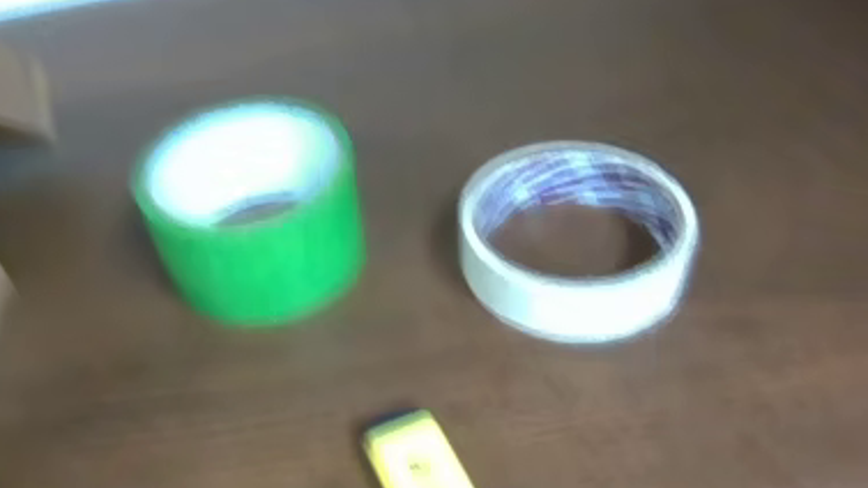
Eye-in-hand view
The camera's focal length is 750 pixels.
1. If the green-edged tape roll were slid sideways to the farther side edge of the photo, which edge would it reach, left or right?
right
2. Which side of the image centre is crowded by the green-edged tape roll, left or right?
left
